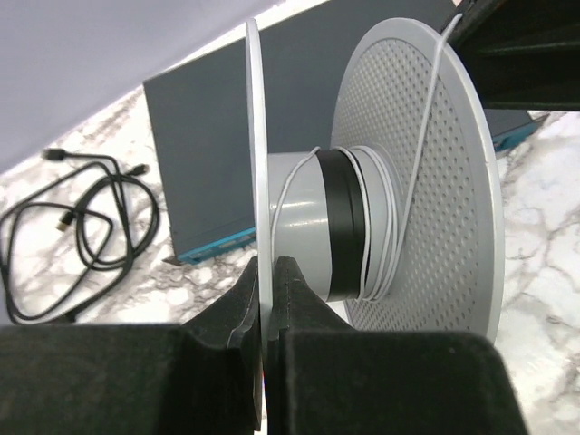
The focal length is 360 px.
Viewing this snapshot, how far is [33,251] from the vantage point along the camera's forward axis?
0.543 metres

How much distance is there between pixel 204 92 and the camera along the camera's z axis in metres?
0.503

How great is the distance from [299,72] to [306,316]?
45.3 centimetres

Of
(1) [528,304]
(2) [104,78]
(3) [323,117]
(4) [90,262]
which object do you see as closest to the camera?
(1) [528,304]

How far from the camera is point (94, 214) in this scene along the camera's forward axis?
0.525 m

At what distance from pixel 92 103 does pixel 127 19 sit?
0.158m

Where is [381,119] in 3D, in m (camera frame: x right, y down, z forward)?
(0.043, -0.050, 0.171)

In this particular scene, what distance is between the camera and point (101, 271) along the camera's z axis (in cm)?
50.5

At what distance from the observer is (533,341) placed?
1.206ft

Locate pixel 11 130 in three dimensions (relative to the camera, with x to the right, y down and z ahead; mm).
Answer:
(-448, -145, 559)

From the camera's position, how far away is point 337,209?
0.154 meters

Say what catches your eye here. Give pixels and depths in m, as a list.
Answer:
- spool (435, 200): 0.133 m

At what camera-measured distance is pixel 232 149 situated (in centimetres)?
46.6

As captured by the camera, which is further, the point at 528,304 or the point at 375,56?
the point at 528,304

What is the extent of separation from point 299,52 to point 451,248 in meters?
0.440

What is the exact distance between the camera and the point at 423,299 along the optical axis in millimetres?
141

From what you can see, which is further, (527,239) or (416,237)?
(527,239)

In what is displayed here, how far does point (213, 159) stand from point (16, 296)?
36.9 cm
